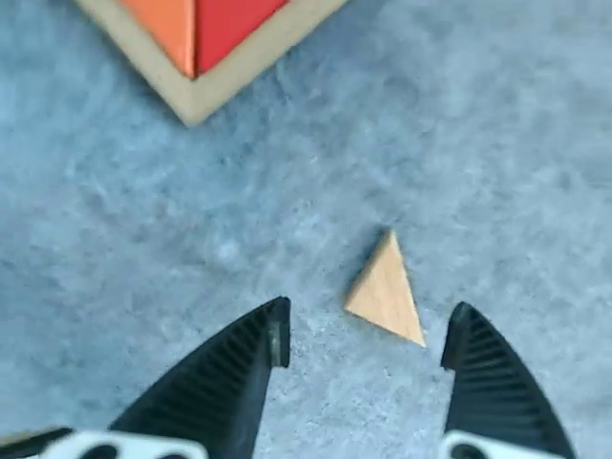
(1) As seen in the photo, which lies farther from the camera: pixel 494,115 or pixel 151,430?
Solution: pixel 494,115
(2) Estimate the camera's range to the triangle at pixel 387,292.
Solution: 0.15 metres
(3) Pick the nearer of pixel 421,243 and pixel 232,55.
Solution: pixel 232,55
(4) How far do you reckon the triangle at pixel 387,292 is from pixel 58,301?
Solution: 0.12 metres
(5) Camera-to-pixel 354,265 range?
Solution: 0.16 metres
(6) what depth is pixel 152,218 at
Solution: 0.14 metres
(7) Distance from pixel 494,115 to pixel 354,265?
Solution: 0.07 metres
